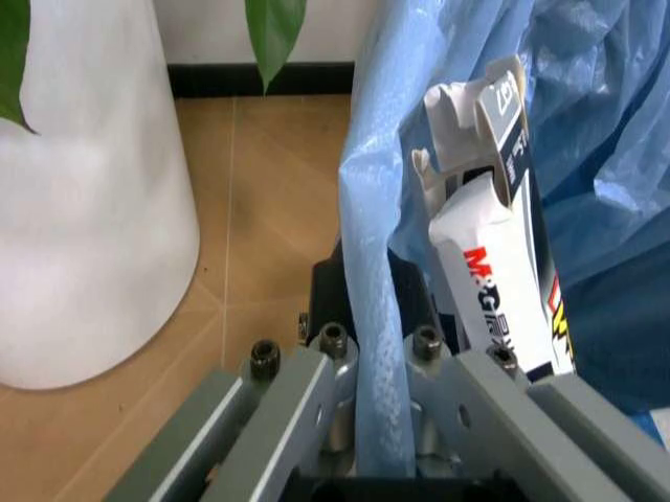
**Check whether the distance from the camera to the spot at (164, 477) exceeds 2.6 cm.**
Yes

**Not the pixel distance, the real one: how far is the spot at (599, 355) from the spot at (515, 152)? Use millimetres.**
Approx. 177 mm

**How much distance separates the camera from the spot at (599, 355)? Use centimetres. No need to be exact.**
Approx. 21 cm

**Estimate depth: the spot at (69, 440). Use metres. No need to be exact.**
Approx. 0.43 m

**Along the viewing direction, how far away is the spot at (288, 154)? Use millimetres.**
Approx. 728 mm

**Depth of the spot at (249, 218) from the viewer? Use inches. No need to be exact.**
Approx. 25 in

